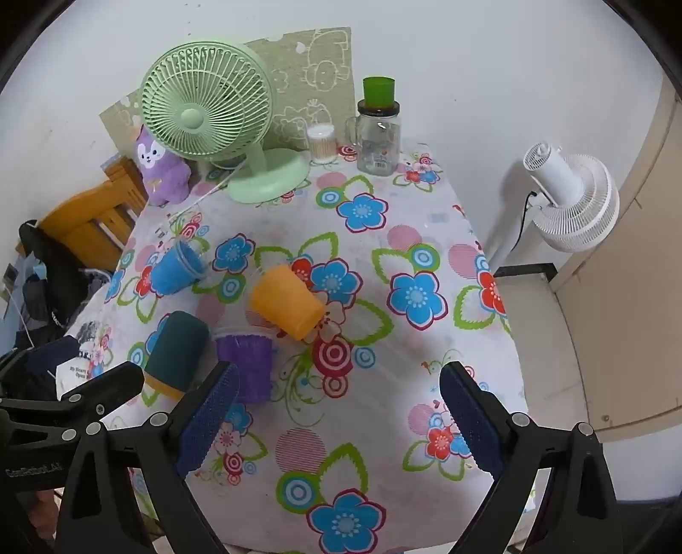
Operator: Can you see whether pixel column 126, row 300 or pixel column 533, row 339 is farther from the camera?
A: pixel column 533, row 339 B: pixel column 126, row 300
Robot: A: pixel column 533, row 339
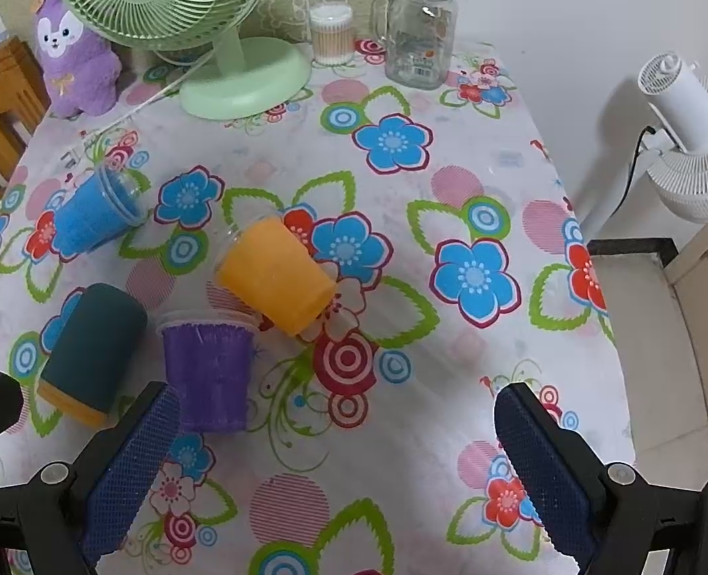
Operator: Can you see whether pixel column 606, row 246 or pixel column 542, row 232 is farther from the camera?
A: pixel column 606, row 246 B: pixel column 542, row 232
Robot: A: pixel column 606, row 246
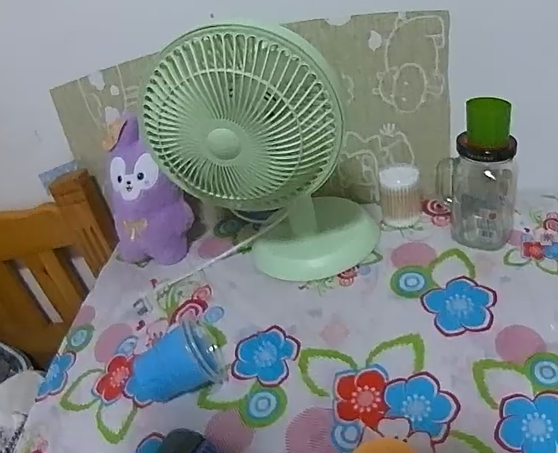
Operator: Can you see whether pixel column 532, row 45 or pixel column 55, row 196 is farther from the camera?
A: pixel column 55, row 196 B: pixel column 532, row 45
Robot: A: pixel column 55, row 196
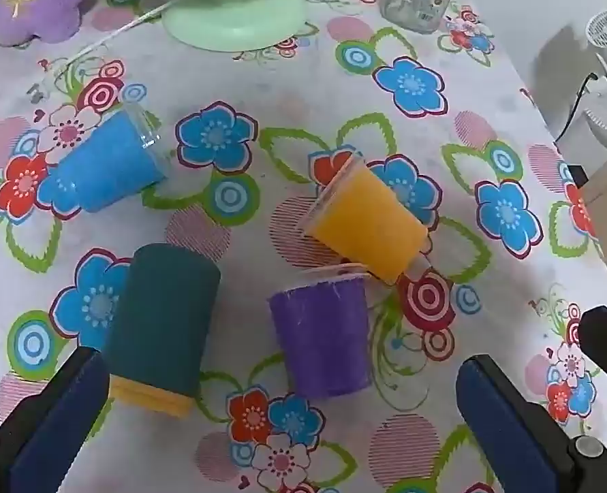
Operator: Can you see whether pixel column 41, row 387 or pixel column 531, row 390 is farther from the camera?
A: pixel column 531, row 390 B: pixel column 41, row 387
Robot: A: pixel column 531, row 390
